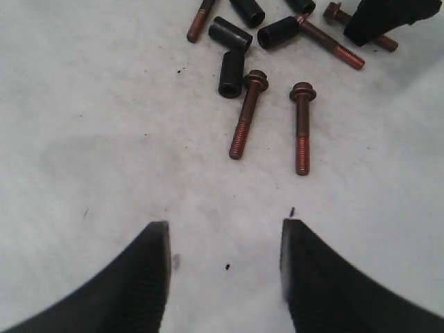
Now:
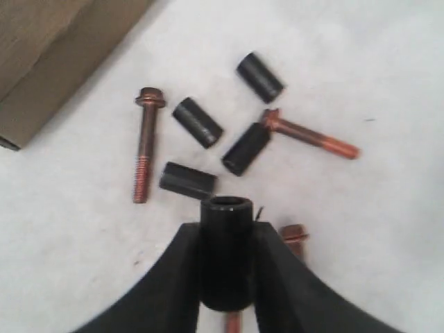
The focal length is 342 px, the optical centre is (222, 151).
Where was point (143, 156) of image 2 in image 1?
[202, 10]
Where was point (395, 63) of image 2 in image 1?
hidden
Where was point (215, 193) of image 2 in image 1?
[248, 55]
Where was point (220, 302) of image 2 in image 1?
moved
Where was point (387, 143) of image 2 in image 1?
[387, 69]
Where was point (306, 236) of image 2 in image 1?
[310, 99]
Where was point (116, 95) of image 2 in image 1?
out of view
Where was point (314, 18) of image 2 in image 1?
out of view
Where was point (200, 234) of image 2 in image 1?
on the gripper
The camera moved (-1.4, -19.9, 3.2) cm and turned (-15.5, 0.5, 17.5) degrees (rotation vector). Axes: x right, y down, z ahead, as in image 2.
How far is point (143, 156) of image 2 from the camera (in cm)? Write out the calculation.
Match in image 1: (202, 10)
Lens distortion: small
Without the rotation = (202, 10) rotated by (15.5, -0.5, -17.5) degrees = (131, -98)
Shift in y = -98 - 156 = -254 px
Pixels from centre = -98 - 151 = -249 px
Depth = (focal length * move down - pixels from centre * move ahead) / shift = (342 * (-19.9) - (-249) * 3.2) / (-254) = (-6805.8 - (-796.8)) / (-254) = -6009 / (-254) = 23.7 cm
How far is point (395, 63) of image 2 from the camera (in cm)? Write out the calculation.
Match in image 1: hidden, so can't triangulate
Depth by eye ~ 27.1 cm
